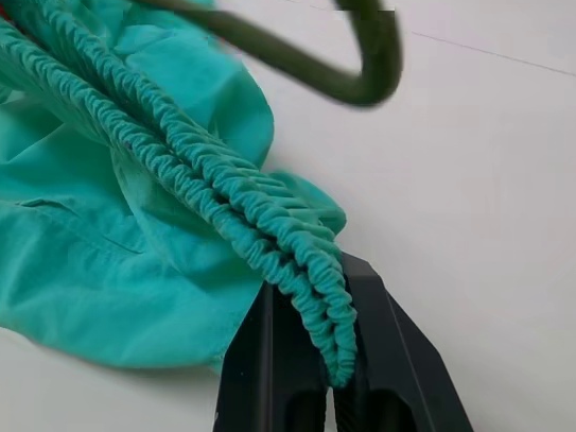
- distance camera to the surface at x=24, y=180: 17.3 cm
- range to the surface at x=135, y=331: 13.8 cm
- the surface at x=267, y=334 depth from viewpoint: 6.3 cm
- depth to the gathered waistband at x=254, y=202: 7.0 cm
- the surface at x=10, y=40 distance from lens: 8.0 cm
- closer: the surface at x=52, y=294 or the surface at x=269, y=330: The surface at x=269, y=330
